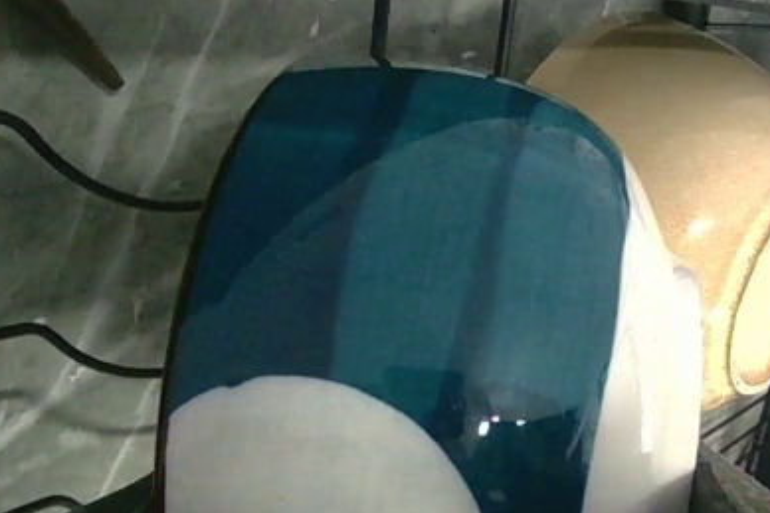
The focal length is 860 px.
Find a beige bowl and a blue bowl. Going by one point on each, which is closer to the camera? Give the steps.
Beige bowl: at (705, 121), depth ≈ 19.5 cm
Blue bowl: at (426, 460), depth ≈ 9.2 cm
Comparison: 9.2 < 19.5
Answer: blue bowl
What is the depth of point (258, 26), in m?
0.180
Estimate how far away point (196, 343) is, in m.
0.094
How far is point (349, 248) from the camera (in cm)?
9.5
